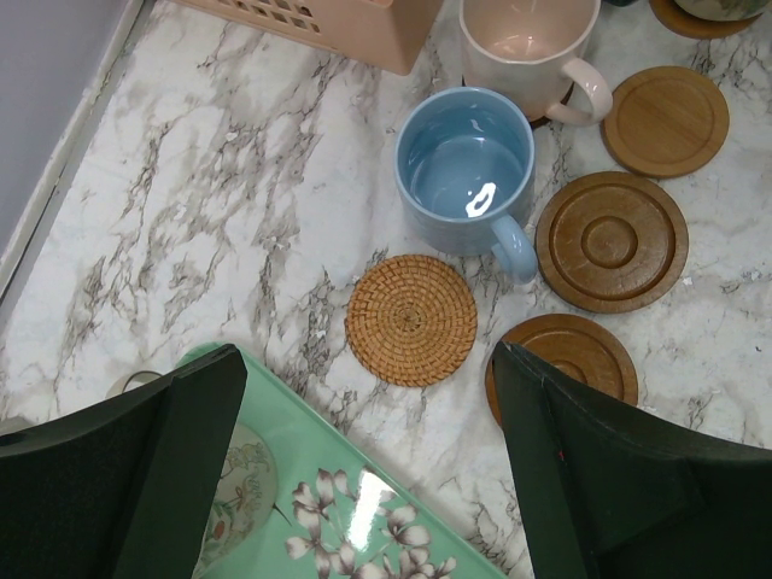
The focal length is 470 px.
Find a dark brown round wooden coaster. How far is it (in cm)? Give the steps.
Position in the image: (612, 234)
Edge pixels: (602, 172), (622, 311)
Apparent size = √((622 − 602)² + (311 − 172)²) = 140 px
True size ≈ 10.7 cm
Depth = focal length × true size / apparent size = 470 × 10.7 / 140 = 35.9 cm
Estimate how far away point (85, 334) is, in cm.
44.7
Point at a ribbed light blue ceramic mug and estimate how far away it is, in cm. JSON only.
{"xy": [465, 156], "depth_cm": 37.2}
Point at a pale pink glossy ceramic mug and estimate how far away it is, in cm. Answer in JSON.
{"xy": [524, 45], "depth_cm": 36.6}
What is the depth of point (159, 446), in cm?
9.4
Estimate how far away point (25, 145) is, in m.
0.456
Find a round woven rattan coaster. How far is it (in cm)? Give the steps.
Position in the image: (411, 319)
Edge pixels: (346, 321), (475, 321)
Apparent size = 475 − 346 = 129 px
True size ≈ 10.5 cm
Depth = focal length × true size / apparent size = 470 × 10.5 / 129 = 38.3 cm
